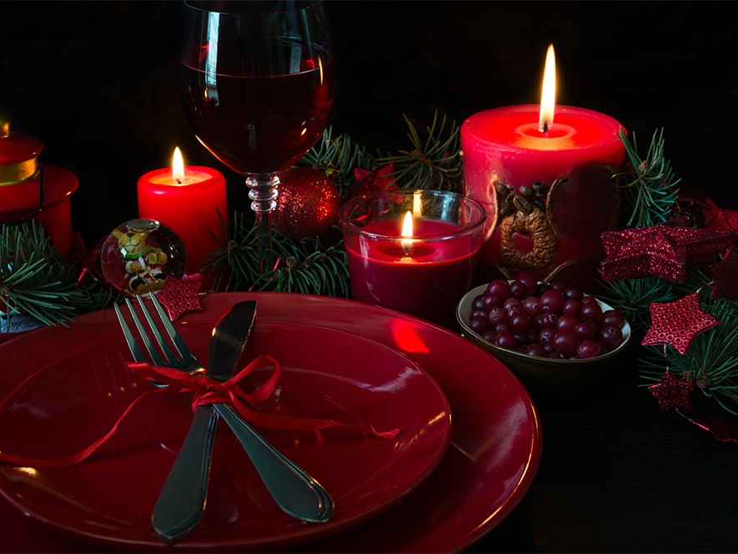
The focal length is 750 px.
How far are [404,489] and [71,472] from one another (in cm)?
16

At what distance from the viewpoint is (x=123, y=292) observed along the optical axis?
59 centimetres

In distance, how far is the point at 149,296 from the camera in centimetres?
51

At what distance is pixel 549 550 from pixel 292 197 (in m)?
0.37

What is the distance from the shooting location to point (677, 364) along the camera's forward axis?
509 mm

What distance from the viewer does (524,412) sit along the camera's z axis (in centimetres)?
39

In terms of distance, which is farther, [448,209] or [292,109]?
[448,209]

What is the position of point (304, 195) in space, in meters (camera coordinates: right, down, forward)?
(-0.05, -0.07, 0.63)

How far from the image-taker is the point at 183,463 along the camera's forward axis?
1.18 ft

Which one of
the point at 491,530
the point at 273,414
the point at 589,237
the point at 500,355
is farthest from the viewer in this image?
the point at 589,237

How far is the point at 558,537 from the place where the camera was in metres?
0.38

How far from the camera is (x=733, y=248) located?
0.51 m

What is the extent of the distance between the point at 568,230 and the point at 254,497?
1.10 ft

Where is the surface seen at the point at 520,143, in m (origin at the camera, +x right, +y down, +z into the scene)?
(0.12, -0.10, 0.57)

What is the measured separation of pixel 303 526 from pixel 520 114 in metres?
0.44

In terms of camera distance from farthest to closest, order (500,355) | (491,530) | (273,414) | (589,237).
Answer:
(589,237)
(500,355)
(273,414)
(491,530)

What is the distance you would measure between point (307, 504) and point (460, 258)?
270mm

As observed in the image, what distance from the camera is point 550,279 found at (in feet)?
1.93

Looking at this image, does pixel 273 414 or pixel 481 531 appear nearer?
pixel 481 531

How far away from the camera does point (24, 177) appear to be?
0.60m

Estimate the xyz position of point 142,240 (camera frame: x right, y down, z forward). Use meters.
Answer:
(-0.17, -0.03, 0.56)

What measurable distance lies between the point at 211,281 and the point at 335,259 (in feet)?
0.38
